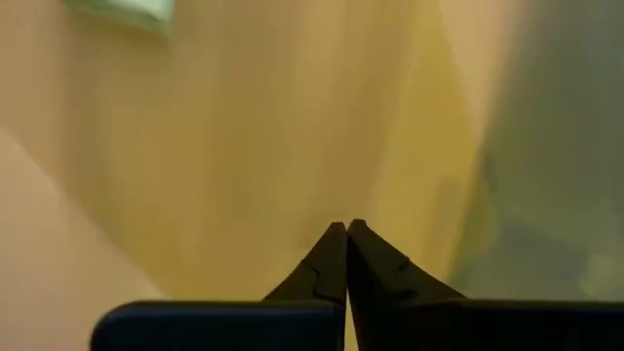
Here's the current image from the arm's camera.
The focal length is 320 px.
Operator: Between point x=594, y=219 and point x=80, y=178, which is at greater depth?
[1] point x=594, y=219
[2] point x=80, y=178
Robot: [1]
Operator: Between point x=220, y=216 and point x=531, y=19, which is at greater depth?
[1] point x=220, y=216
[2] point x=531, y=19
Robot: [2]
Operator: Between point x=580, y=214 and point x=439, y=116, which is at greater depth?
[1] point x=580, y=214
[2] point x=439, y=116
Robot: [1]
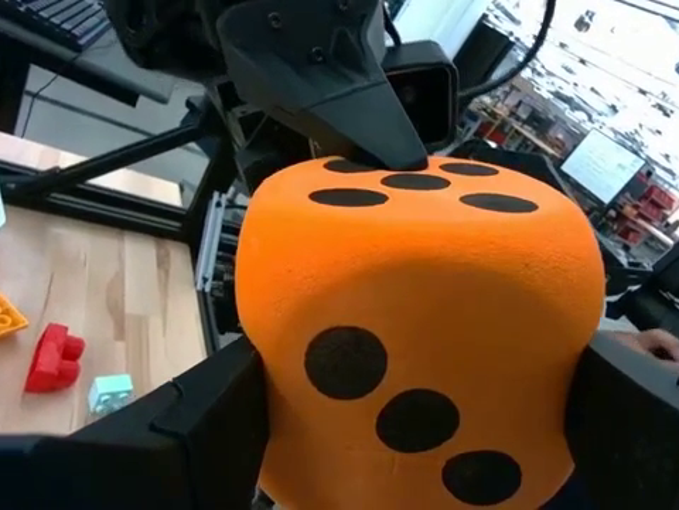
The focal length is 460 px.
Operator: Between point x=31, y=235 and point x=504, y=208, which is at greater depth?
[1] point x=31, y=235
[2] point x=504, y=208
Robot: [1]
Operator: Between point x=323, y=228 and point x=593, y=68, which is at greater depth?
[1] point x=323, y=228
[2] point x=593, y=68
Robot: [2]
